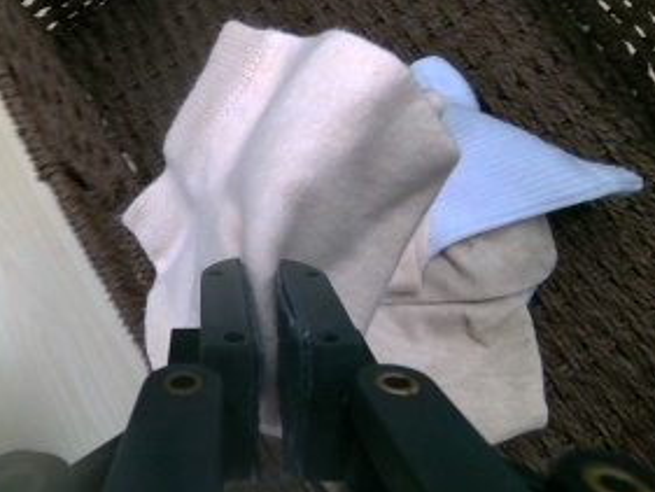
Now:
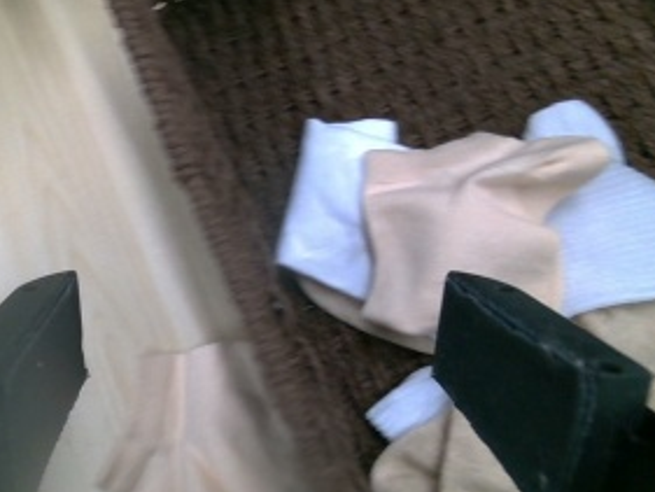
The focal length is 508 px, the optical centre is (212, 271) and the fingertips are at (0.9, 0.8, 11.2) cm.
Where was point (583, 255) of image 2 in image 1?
[444, 195]
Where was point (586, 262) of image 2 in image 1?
[446, 201]
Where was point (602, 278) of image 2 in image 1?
[460, 213]
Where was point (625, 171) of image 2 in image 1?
[472, 115]
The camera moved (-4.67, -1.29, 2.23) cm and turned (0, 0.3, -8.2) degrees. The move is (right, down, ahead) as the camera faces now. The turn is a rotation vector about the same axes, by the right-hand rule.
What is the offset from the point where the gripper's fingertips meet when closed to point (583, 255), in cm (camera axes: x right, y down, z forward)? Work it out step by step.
Match in image 1: (444, 195)
Lens distortion: small
Corrected for the turn = (444, 195) rotated by (0, -0.3, 8.2) degrees = (449, 229)
Disparity in x = 449 - 583 = -134 px
Pixels from centre = 449 - 212 = 237 px
Depth = (focal length × move right - pixels from centre × move ahead) / disparity = (508 × (-4.67) - 237 × 2.23) / (-134) = (-2372.36 - 528.51) / (-134) = -2900.87 / (-134) = 21.6 cm
Right of the camera ≈ 16.0 cm
Down from the camera ≈ -0.7 cm
From the fingertips = (right, down, depth) - fingertips = (16.0, -0.7, 21.6) - (0.9, 0.8, 11.2) = (15.1, -1.5, 10.4) cm
Between the fingers? no
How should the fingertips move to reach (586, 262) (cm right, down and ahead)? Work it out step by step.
Match in image 1: (446, 201)
Lens distortion: small
Corrected for the turn = (446, 201) rotated by (0, -0.3, 8.2) degrees = (450, 235)
Disparity in x = 450 - 586 = -136 px
Pixels from centre = 450 - 212 = 238 px
Depth = (focal length × move right - pixels from centre × move ahead) / disparity = (508 × (-4.67) - 238 × 2.23) / (-136) = (-2372.36 - 530.74) / (-136) = -2903.1 / (-136) = 21.3 cm
Right of the camera ≈ 15.9 cm
Down from the camera ≈ -0.4 cm
From the fingertips = (right, down, depth) - fingertips = (15.9, -0.4, 21.3) - (0.9, 0.8, 11.2) = (15.0, -1.2, 10.1) cm
Between the fingers? no
